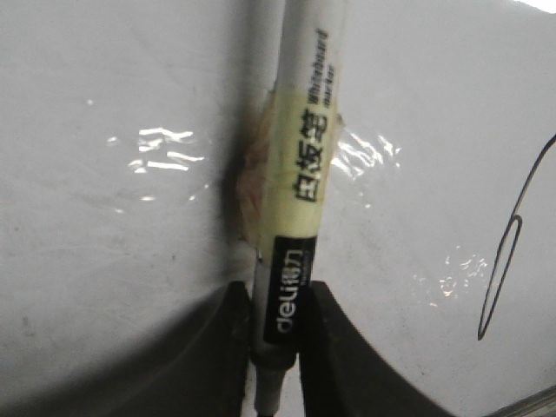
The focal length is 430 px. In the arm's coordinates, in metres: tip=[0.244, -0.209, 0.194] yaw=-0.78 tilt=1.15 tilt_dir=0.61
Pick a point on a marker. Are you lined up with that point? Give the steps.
Marker: at (301, 130)
Where the gripper would land if lowered straight down: (277, 312)
Gap right in the picture ≈ -0.018 m (measured in the arm's xy plane; from this camera angle, the point appears right of the landing spot)
Gap up in the picture ≈ 0.012 m
Picture right, in the arm's axes = (cos(yaw), sin(yaw)) = (cos(-0.78), sin(-0.78)) = (0.711, -0.703)
Picture up, in the arm's axes = (-sin(yaw), cos(yaw)) = (0.703, 0.711)
Move = gap right × picture right + gap up × picture up = -0.018 × (0.711, -0.703) + 0.012 × (0.703, 0.711) = (-0.004, 0.021) m
New position = tip + move = (0.244, -0.209) + (-0.004, 0.021) = (0.240, -0.188) m
Length of the move = √((-0.004)² + 0.021²) = 0.021 m
Lined up (within 0.02 m)? 0.021 ≥ 0.02, so no
